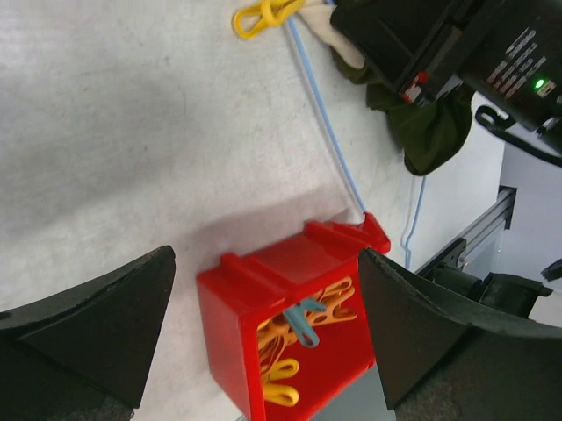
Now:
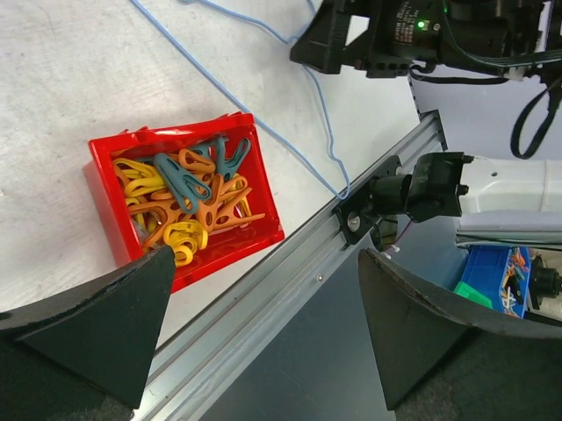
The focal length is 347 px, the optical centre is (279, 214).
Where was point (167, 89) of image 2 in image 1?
[283, 181]
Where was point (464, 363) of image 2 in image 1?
on the gripper
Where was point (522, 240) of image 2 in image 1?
hidden
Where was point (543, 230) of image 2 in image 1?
out of view
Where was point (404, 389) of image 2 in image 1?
on the gripper
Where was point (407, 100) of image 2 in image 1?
[494, 178]
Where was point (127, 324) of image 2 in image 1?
on the gripper
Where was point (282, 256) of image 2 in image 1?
hidden
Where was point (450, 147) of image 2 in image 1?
[512, 228]
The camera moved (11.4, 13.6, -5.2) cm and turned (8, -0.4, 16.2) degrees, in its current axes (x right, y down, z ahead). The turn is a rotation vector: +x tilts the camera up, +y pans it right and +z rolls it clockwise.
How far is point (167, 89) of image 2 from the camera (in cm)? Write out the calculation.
Match in image 1: (283, 181)
Lens distortion: small
Corrected for the turn = (283, 181) rotated by (-8, 0.4, -16.2) degrees = (283, 229)
Shift in y = 229 − 89 = 140 px
Pixels from centre = 229 − 214 = 15 px
Depth = (focal length × move down − pixels from centre × move ahead) / shift = (347 × 13.6 − 15 × (-5.2)) / 140 = (4719.2 − (-78)) / 140 = 4797.2 / 140 = 34.3 cm
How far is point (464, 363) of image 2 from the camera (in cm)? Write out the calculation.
Match in image 1: it moves with the camera, so can't triangulate
Depth by eye ≈ 6.4 cm
